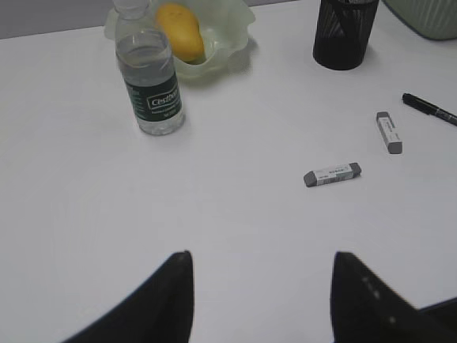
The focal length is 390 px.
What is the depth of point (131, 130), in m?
0.49
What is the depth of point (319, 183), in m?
0.44
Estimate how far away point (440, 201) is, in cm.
42.6
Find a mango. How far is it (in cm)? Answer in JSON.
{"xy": [178, 21], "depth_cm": 55.9}
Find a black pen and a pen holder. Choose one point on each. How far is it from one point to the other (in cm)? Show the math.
Black pen: pixel (412, 100), depth ~ 52.4 cm
Pen holder: pixel (345, 20), depth ~ 52.1 cm
Gap across the image ~ 14.0 cm
Depth gap = 52.4 - 52.1 = 0.3 cm
Total distance = sqrt(gap across the image**2 + depth gap**2) = sqrt(14.0**2 + 0.3**2) = 14.0 cm
